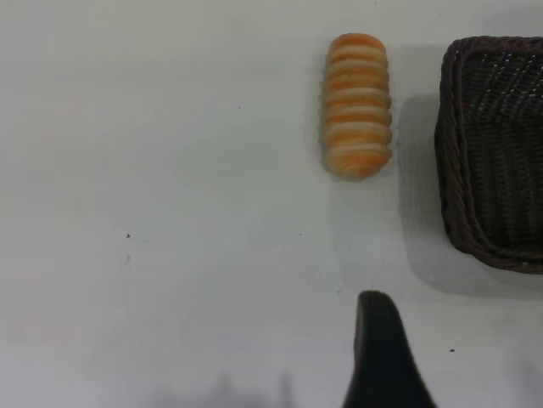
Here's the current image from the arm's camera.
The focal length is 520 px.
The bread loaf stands 3.9 cm high.
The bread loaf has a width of 6.2 cm.
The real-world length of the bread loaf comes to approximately 14.2 cm.
